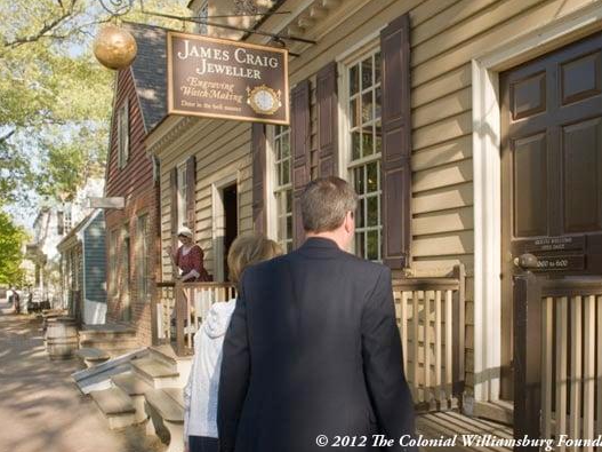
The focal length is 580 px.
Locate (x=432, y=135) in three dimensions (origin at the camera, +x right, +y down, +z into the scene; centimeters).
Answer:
(102, -70, 454)

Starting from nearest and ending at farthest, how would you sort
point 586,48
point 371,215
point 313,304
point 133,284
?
point 313,304
point 586,48
point 371,215
point 133,284

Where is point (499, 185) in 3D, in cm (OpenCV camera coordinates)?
(138, -28, 404)

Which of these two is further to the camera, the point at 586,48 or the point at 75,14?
the point at 75,14

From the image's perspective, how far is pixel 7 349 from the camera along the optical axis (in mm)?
13421

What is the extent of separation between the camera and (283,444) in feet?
6.01

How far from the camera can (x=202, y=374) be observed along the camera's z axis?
2.60 meters

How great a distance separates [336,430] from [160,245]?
418 inches

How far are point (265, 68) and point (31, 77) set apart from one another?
1516 cm

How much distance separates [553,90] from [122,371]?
6.54 meters

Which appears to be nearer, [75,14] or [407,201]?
[407,201]

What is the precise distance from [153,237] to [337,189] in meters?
10.9

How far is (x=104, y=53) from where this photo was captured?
5.60 metres

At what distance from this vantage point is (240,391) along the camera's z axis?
1981 millimetres

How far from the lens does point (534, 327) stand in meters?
2.38

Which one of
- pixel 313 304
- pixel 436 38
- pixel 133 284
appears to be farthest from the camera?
pixel 133 284

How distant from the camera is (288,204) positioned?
6.93m

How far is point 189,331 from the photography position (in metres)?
6.66

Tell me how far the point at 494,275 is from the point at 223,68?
345cm

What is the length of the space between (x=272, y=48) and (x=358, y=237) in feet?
7.21

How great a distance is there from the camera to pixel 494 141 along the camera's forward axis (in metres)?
4.04

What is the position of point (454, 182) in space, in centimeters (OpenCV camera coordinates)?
(113, -32, 432)

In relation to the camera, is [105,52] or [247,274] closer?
[247,274]
